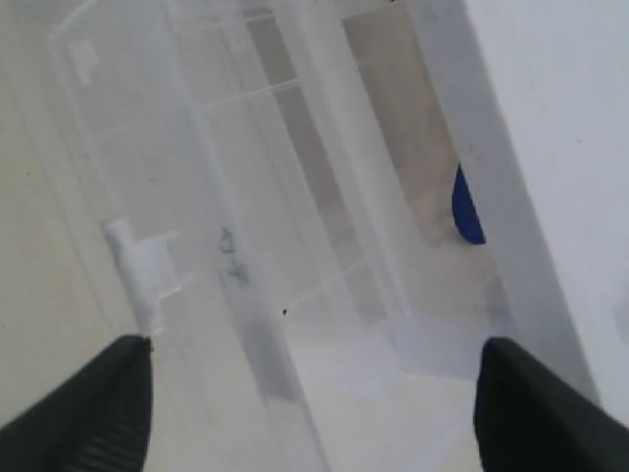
Pixel (x=410, y=444) is at a depth of 441 millimeters.
In this image, the depth of pixel (x=579, y=132) is roughly 199 millimeters.
Seen from the camera, pixel (x=525, y=128) lies at a depth of 177 millimeters.
Pixel (x=527, y=190) lies at roughly 176 millimeters from the camera.
